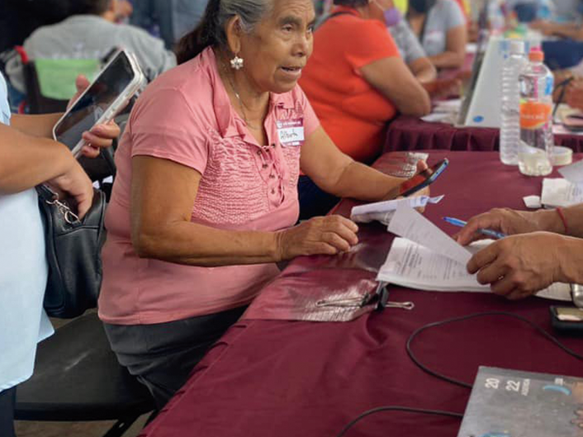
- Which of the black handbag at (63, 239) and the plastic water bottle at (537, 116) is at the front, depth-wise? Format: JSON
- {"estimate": "black handbag"}
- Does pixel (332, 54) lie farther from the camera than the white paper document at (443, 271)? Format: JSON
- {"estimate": true}
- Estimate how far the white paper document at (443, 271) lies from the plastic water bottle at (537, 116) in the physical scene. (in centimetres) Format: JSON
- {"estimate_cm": 87.0}
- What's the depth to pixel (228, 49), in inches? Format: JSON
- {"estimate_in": 74.8}
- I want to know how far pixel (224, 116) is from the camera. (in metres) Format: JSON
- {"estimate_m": 1.820}
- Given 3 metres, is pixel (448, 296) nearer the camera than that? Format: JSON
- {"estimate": true}
